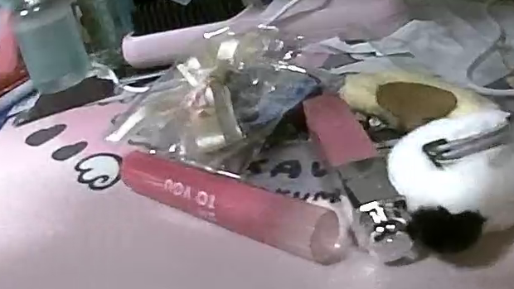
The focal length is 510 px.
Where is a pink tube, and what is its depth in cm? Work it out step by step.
Position in the image: (306, 229)
Edges: (226, 228), (242, 181)
Span in pixels = sqrt((242 - 226)^2 + (228 - 181)^2) = 50 px
Real span: about 1.7 cm
Distance = focal length * real span / span in pixels = 510 * 1.7 / 50 = 17.3 cm
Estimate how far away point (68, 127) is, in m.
0.293
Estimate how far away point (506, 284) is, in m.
0.140
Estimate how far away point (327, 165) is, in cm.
18.3
